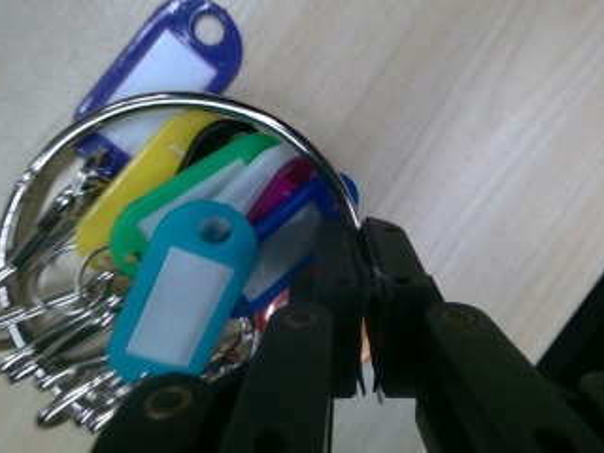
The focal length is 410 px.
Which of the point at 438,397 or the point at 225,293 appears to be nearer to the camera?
the point at 438,397

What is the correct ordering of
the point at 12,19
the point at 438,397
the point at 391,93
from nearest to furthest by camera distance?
the point at 438,397 → the point at 12,19 → the point at 391,93

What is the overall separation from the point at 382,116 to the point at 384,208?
1.04 inches

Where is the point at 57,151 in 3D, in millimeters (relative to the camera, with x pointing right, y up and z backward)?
(-58, 18, -98)

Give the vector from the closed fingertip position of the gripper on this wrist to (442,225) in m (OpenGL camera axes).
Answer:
(0.030, 0.008, -0.012)

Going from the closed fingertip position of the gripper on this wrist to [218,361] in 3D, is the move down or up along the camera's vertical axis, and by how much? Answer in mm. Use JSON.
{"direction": "down", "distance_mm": 24}

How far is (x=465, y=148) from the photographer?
0.12 metres

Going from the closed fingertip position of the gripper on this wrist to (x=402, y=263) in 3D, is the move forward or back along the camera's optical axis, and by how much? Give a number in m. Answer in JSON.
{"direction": "back", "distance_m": 0.032}

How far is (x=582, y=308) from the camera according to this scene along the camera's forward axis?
0.20m

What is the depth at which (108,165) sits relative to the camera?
0.10 m

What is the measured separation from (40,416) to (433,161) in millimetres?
130

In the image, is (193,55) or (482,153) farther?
(482,153)

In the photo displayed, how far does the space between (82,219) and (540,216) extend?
134 mm

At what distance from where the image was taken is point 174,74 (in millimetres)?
97

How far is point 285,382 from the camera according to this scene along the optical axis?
0.182 feet

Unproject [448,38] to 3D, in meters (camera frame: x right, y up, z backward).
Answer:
(0.041, 0.052, -0.112)

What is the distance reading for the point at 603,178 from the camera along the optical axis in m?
0.13

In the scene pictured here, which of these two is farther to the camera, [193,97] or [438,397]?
[193,97]

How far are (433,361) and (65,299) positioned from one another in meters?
0.09

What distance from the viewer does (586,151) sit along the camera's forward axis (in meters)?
0.13

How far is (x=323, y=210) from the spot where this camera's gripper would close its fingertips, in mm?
25

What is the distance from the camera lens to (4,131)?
0.10 metres

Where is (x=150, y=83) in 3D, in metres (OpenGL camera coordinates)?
(-0.035, 0.033, -0.097)

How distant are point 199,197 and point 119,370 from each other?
0.04m

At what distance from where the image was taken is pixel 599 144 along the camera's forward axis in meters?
0.13

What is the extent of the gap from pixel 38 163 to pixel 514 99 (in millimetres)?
130

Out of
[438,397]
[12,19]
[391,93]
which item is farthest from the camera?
[391,93]
